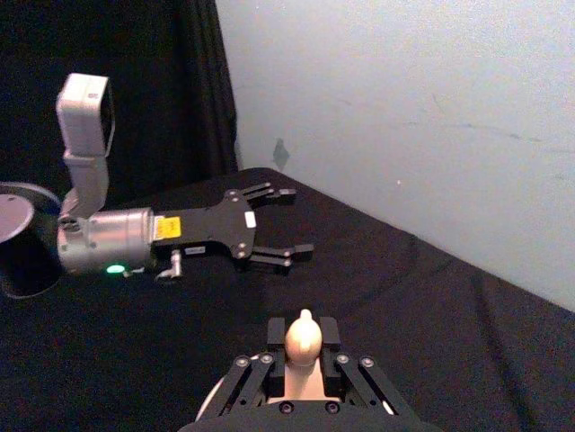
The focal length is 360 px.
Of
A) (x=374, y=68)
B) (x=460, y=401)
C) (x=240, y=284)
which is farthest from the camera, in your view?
(x=374, y=68)

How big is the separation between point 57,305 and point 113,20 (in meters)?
0.639

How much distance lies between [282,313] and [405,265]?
0.183m

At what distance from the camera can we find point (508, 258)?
43.3cm

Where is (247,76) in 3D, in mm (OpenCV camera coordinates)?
(-88, -321, 815)

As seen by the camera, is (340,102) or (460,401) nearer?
(460,401)

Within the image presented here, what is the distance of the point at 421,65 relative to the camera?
1.469 feet

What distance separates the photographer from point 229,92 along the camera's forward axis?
893 millimetres

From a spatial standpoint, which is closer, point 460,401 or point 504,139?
point 460,401

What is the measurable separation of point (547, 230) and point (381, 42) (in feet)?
1.037

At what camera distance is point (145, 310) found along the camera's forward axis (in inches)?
16.95

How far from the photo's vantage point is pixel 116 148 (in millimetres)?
863

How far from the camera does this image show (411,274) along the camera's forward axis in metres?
0.461

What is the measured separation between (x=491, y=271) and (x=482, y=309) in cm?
8.3

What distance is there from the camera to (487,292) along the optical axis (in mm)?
416

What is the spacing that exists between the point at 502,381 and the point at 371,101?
0.396m

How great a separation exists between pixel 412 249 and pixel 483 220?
0.101m

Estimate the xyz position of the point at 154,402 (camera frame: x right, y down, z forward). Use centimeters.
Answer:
(-11.9, 16.9, 31.8)

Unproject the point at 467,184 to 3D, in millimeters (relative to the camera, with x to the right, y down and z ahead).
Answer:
(231, -41, 447)

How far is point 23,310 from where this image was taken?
43.5cm

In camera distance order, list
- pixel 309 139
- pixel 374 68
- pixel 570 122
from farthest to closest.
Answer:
pixel 309 139 → pixel 374 68 → pixel 570 122

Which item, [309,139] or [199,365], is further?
[309,139]

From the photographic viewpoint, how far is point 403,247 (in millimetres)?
512
